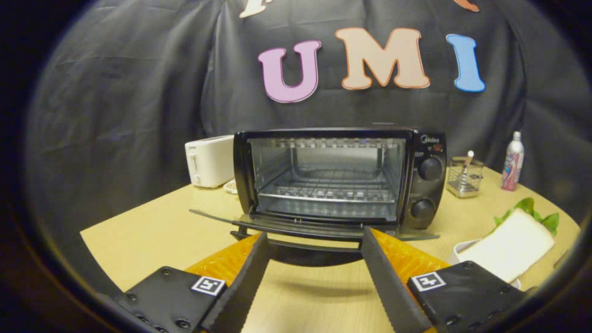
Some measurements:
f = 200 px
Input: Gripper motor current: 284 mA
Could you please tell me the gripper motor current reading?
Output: 284 mA
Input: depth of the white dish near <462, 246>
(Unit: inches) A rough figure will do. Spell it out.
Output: Seven inches.
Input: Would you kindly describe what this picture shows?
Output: A gripper with orange fingertips reaches toward a toaster oven with its door open, on a light table with a white appliance to the left and a white slice, green leaves and a spray-style can to the right.
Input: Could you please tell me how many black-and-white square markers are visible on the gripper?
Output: Two markers
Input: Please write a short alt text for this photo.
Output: A gripper faces an open black toaster oven on a light wooden table, with colorful letters on a dark curtain behind it.
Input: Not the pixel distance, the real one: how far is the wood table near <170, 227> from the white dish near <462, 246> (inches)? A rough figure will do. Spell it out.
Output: Twenty-one inches.
